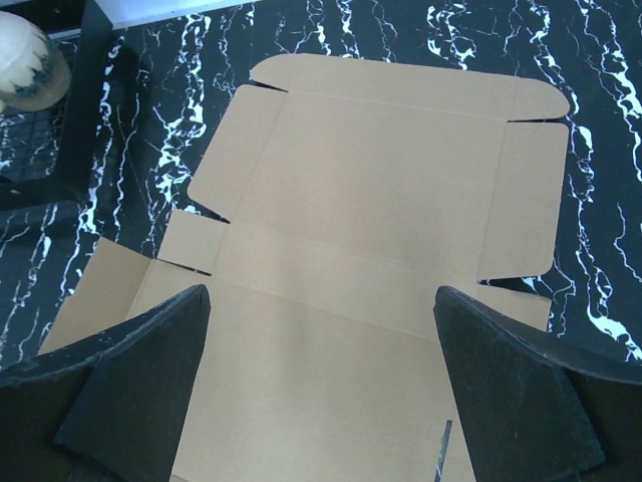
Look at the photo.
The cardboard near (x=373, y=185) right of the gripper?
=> Yep.
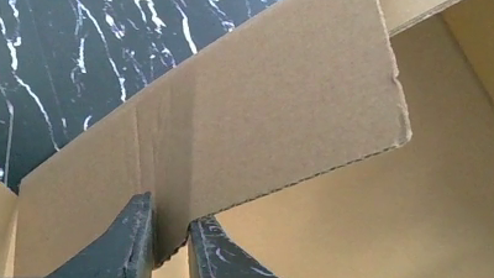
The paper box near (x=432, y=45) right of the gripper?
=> Yep.
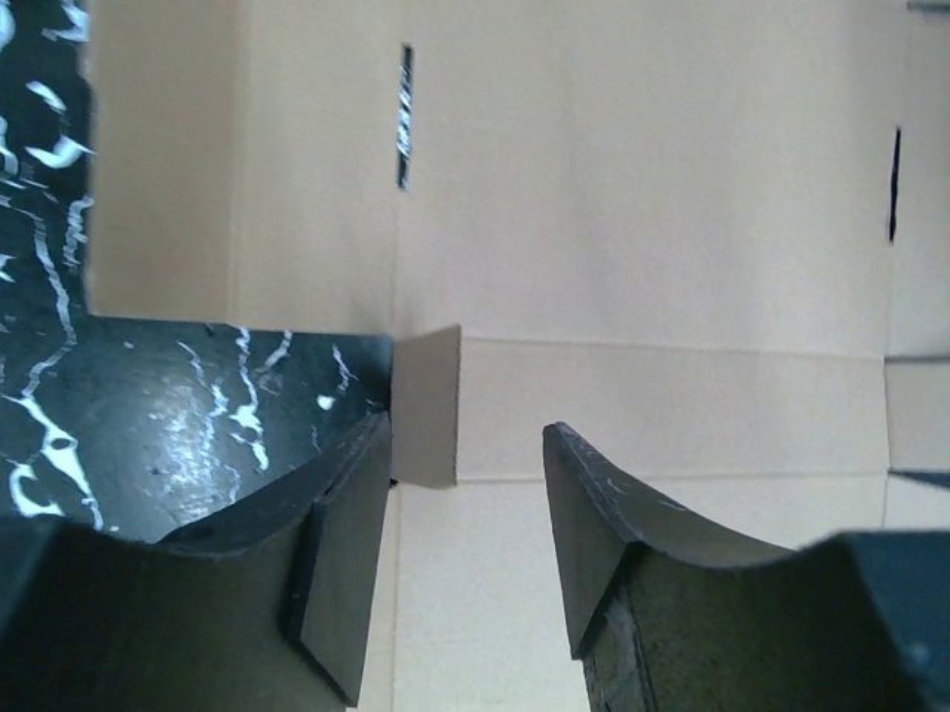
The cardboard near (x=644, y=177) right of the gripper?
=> Yep.
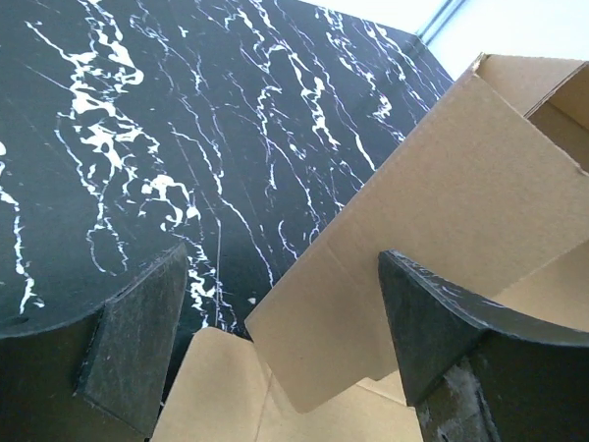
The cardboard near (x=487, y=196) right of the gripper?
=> Yep.
